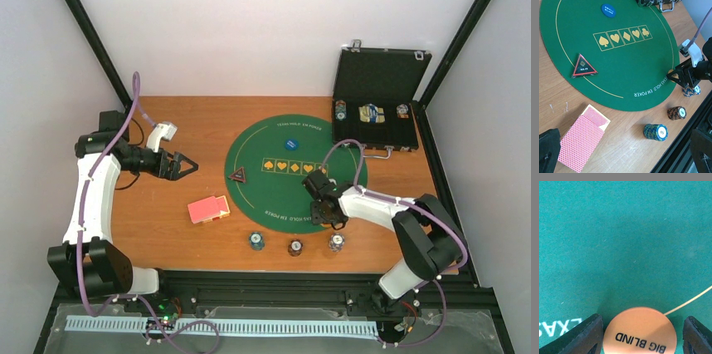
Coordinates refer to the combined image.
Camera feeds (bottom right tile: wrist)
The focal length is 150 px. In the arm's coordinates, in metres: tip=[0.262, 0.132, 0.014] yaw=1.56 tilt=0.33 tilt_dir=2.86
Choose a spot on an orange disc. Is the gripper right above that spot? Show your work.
Orange disc: pixel (640, 336)
Where the gripper would land: (644, 323)
Offset right in the image ≈ -0.003 m
Offset up in the image ≈ -0.007 m
Image right, in the arm's axes = (cos(yaw), sin(yaw)) = (cos(1.56), sin(1.56)) = (0.011, 1.000)
Image up, in the arm's axes = (-sin(yaw), cos(yaw)) = (-1.000, 0.011)
Move = offset right * image right + offset up * image up = -0.003 * (0.011, 1.000) + (-0.007) * (-1.000, 0.011) = (0.007, -0.003) m
New position = tip + move = (0.262, 0.132) + (0.007, -0.003) = (0.269, 0.129) m
Distance to move = sqrt(0.007^2 + (-0.003)^2) = 0.008 m
Lined up (within 0.02 m)? 0.008 < 0.02, so yes
